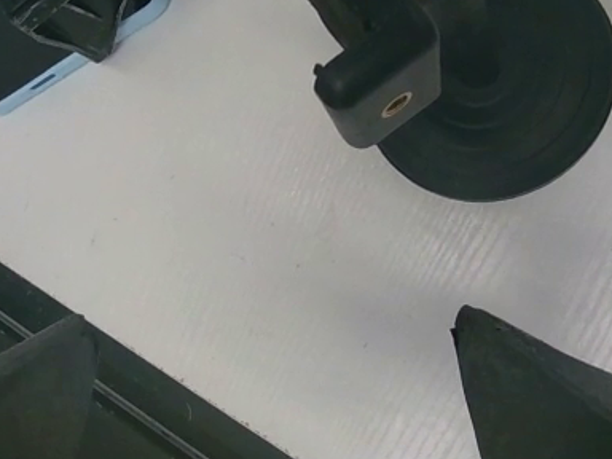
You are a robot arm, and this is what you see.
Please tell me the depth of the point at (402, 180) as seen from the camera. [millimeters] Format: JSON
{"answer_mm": 308}
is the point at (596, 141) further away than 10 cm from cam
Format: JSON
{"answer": true}
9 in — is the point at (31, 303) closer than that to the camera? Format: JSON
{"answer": false}
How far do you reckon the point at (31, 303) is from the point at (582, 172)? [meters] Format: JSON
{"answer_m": 0.321}
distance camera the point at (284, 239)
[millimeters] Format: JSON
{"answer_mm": 327}
